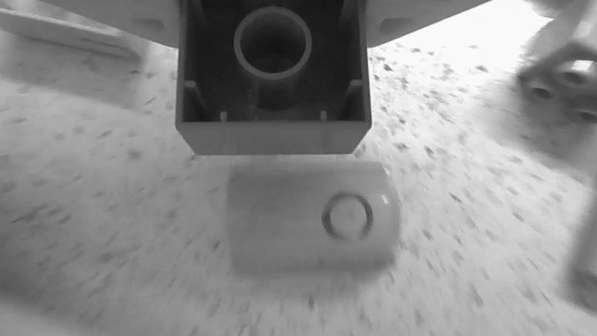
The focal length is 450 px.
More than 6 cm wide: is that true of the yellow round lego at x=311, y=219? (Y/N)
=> N.
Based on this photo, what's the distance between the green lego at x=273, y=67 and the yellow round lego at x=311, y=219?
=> Somewhere around 5.0 cm.
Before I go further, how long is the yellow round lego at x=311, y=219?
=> Roughly 4.7 cm.
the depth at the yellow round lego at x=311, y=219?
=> About 11.9 cm from the camera.
